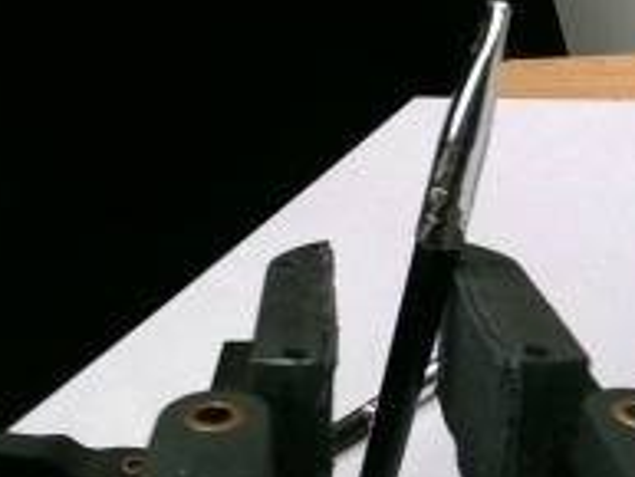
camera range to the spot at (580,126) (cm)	47
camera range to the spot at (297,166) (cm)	148
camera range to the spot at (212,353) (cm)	45
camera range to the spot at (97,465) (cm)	14
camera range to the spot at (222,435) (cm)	7
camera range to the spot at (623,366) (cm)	29
